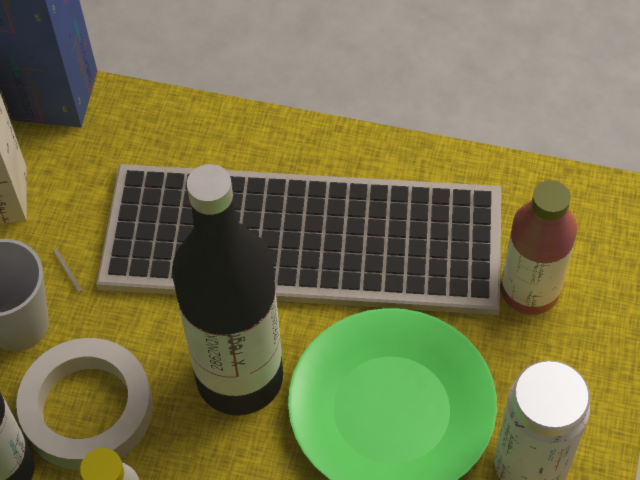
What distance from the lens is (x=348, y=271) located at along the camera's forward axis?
1.219 metres

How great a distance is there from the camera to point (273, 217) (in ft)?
4.089

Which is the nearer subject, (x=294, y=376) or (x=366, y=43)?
(x=294, y=376)

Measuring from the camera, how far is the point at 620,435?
114.8cm

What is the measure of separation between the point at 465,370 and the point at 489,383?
26 mm

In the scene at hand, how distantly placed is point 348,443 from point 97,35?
1.316 meters

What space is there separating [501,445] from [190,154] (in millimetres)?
424

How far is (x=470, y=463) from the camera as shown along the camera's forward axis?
3.656 ft

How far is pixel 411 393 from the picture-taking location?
45.95 inches

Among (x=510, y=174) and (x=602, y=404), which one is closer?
(x=602, y=404)

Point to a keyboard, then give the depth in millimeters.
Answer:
(322, 237), 1238 millimeters

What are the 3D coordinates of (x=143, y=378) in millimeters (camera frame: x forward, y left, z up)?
(1157, 149, -117)

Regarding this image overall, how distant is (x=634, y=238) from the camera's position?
1.248m

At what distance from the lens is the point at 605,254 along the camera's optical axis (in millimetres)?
1239

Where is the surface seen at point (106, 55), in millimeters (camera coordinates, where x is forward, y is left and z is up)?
(2268, 354, 306)

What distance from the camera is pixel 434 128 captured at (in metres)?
2.178

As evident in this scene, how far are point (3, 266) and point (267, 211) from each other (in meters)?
0.241

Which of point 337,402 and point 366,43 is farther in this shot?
point 366,43
